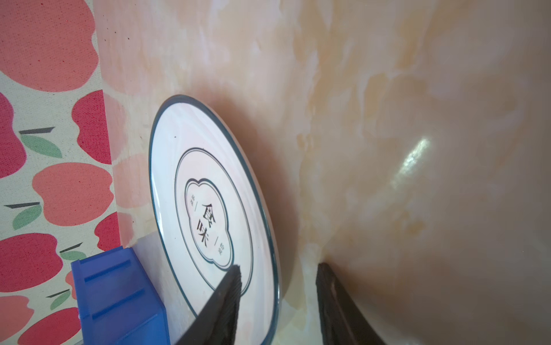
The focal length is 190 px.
- Suppose the blue plastic bin at (121, 308) gets nudged to the left in the picture; would it end up more centred?
- no
- To set a sponge in the same half of the image as the blue plastic bin at (121, 308), should the robot put it in the right or left half?
- left
